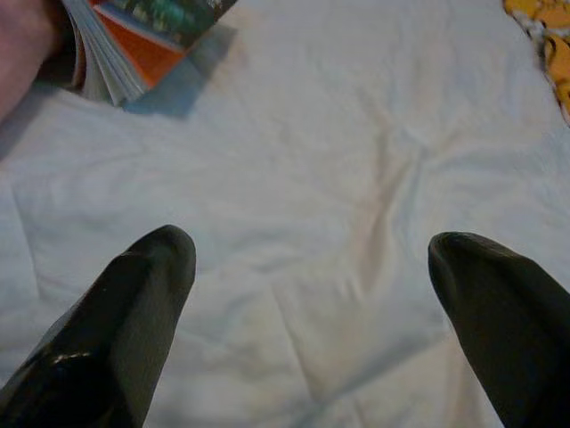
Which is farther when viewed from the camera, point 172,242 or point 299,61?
point 299,61

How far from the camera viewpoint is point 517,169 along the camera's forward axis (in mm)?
386

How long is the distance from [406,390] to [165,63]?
0.988ft

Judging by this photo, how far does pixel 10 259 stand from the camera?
22.5 centimetres

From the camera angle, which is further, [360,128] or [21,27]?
[360,128]

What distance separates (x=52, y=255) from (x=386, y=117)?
1.085 ft

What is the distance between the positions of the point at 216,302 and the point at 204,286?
0.52 inches

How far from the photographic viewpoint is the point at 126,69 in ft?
0.91

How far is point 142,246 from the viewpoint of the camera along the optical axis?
8.1 centimetres

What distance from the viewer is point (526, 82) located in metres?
0.53

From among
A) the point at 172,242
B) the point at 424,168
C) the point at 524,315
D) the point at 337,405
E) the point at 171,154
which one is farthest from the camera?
the point at 424,168

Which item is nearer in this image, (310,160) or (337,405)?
(337,405)

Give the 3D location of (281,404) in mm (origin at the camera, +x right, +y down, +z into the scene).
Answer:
(-2, 125, 230)

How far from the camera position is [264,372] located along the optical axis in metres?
0.23

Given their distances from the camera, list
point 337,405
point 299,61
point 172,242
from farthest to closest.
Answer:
point 299,61
point 337,405
point 172,242

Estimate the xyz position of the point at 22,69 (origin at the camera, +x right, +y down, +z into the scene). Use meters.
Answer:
(-0.192, -0.102, 0.261)

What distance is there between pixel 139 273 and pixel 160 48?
10.30 inches

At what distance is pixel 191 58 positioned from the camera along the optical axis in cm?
36.1

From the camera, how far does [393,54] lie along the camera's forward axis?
0.49 metres

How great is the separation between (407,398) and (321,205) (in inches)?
5.86

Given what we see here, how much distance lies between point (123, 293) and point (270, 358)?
0.19 metres

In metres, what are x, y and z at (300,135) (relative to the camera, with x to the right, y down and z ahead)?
(0.014, -0.070, 0.337)

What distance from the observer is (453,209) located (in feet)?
1.06
